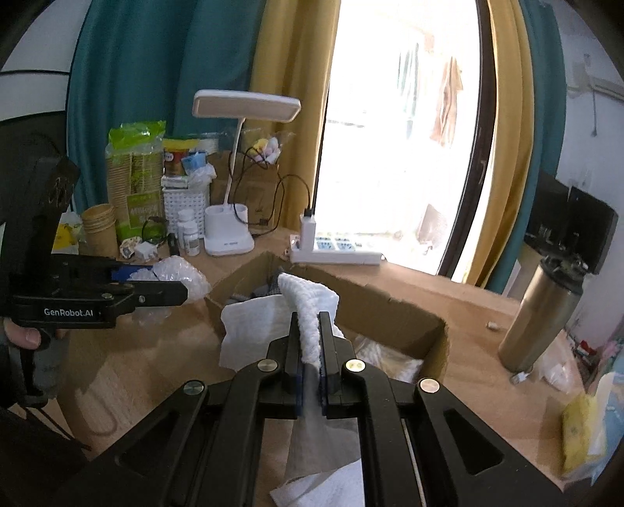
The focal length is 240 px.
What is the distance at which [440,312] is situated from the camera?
350 millimetres

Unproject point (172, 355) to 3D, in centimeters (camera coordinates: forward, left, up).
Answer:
(23.4, 16.0, -11.9)

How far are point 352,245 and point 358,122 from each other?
1.293 metres

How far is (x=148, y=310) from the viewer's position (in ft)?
0.494

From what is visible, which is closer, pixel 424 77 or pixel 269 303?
pixel 269 303

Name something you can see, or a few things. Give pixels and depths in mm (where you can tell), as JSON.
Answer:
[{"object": "box", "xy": [390, 316], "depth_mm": 270}, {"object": "steel tumbler", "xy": [542, 320]}, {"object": "bubble wrap", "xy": [179, 273], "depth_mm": 170}, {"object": "white foam sheet", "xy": [269, 324], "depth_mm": 137}]

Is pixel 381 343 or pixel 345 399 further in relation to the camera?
pixel 381 343

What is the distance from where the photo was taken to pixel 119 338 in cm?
23.0

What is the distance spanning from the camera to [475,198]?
0.962m

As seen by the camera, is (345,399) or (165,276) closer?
(345,399)

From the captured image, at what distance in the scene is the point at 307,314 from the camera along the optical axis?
0.357 feet

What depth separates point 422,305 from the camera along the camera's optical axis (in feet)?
1.204

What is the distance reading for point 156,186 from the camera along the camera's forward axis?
16.46 inches

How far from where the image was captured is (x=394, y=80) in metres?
1.182

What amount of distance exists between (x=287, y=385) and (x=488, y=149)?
126.2 cm

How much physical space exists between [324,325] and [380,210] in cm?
192.9

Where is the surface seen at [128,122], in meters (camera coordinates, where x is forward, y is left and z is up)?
(0.451, 0.499, 0.369)

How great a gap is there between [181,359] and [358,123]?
163.1cm
